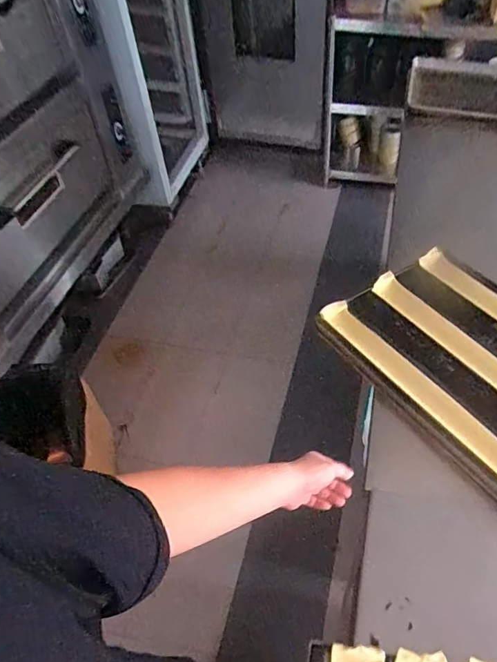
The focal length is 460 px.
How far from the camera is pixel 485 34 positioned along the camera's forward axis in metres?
2.411

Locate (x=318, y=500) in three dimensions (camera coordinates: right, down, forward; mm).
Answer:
(119, 292, 712)

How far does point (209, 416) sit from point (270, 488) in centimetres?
151.5

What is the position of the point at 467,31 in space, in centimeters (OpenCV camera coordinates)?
(104.8, -132.0, 244.0)

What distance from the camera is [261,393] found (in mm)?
2090

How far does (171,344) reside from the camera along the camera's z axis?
207.0 centimetres

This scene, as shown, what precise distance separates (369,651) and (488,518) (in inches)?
13.40

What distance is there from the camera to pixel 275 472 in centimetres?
57.4

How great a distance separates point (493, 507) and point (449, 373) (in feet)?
0.953

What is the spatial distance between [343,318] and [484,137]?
105.9 centimetres

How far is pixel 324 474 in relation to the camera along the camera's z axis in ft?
2.041

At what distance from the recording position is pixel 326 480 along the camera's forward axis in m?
0.636

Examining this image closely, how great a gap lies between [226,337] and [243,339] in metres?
0.075

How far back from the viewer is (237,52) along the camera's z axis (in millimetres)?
2591

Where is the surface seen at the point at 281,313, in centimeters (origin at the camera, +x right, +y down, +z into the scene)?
(16.2, -3.8, 213.0)

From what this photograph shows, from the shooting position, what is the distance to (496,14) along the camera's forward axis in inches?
93.67

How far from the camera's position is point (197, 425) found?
2036mm

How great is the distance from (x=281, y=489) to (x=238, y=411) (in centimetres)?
145.6

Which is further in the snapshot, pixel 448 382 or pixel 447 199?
pixel 447 199
